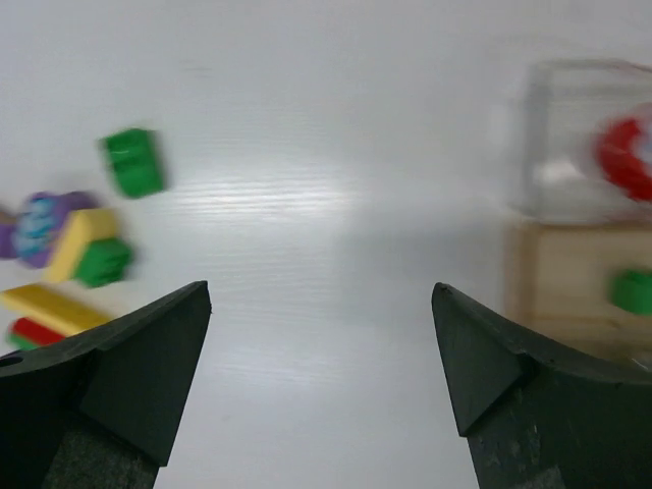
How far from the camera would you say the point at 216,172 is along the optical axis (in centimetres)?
30.3

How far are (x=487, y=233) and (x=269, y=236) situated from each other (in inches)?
6.17

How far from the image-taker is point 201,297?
0.142 metres

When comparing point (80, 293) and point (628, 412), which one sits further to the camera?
point (80, 293)

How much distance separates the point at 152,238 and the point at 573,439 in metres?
0.318

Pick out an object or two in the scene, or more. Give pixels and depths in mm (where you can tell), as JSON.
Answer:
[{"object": "green lego", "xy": [634, 290], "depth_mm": 241}, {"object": "tan-looking bin", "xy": [550, 295], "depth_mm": 272}, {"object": "red lego", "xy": [621, 158], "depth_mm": 238}, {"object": "clear bin", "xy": [554, 132]}]

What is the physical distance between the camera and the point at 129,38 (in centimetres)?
30.3

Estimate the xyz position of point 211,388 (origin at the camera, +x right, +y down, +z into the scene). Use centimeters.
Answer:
(-10.1, 12.0, 32.6)

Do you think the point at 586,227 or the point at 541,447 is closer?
the point at 541,447

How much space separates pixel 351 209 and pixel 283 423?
0.179 meters

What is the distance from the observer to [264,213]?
301 mm

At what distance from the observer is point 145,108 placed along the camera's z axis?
0.307m

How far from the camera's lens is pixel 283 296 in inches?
12.03

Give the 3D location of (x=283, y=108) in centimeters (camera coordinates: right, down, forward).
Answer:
(-3.7, -9.6, 28.9)

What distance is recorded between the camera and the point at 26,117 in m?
0.326

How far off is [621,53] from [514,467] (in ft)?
0.900

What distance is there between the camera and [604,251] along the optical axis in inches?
10.34

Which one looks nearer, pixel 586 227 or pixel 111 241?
pixel 586 227
